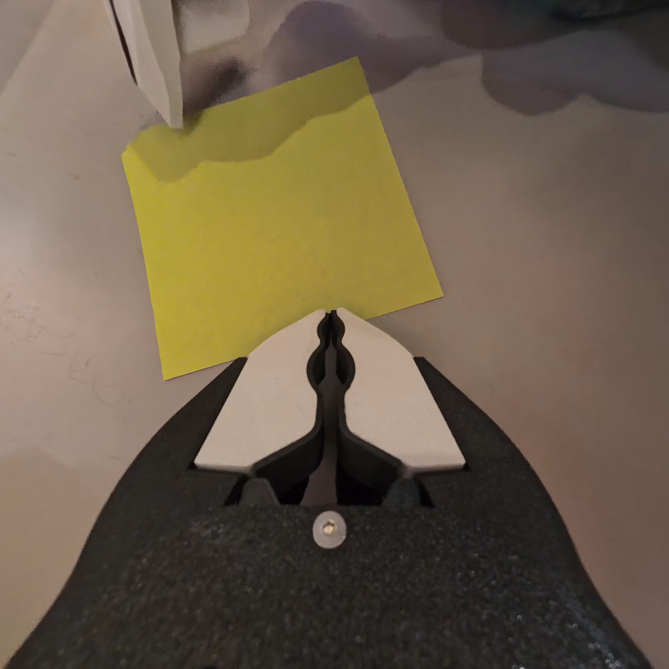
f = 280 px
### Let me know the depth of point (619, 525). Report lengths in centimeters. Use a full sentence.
The range from the camera to point (619, 525) is 11.8cm.

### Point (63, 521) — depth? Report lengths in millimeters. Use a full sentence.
The camera sees point (63, 521) at a depth of 148mm.

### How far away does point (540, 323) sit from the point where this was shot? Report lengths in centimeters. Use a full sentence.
From where the picture was taken, point (540, 323) is about 13.4cm away.

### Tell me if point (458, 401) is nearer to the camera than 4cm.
No

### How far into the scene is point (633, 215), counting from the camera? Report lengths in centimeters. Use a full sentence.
In camera coordinates, point (633, 215) has a depth of 13.5cm.

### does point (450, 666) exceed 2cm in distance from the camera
Yes

